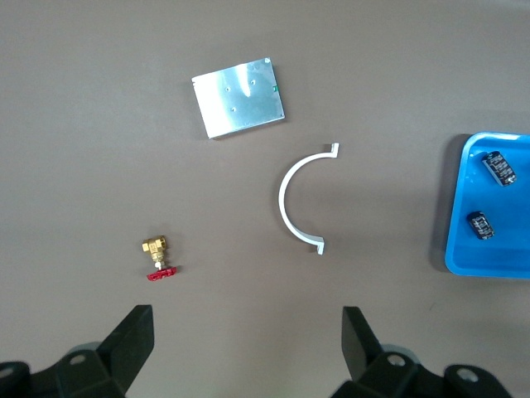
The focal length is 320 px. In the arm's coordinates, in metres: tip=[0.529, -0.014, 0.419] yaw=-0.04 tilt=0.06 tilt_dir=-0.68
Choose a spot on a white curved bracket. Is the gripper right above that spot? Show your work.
White curved bracket: at (311, 240)
Where the gripper would land: (250, 208)
Offset right in the image: about 0.107 m
Offset up in the image: about -0.058 m
Image right, in the arm's axes = (cos(yaw), sin(yaw)) = (cos(-0.04), sin(-0.04)) = (0.999, -0.040)
Image up, in the arm's axes = (-sin(yaw), cos(yaw)) = (0.040, 0.999)
Move = offset right * image right + offset up * image up = 0.107 * (0.999, -0.040) + (-0.058) * (0.040, 0.999) = (0.105, -0.062) m
Goal = tip + move = (0.529, -0.014) + (0.105, -0.062) = (0.634, -0.076) m
Distance to move = sqrt(0.105^2 + (-0.062)^2) = 0.122 m
Lined up (within 0.02 m)? 0.122 >= 0.02, so no
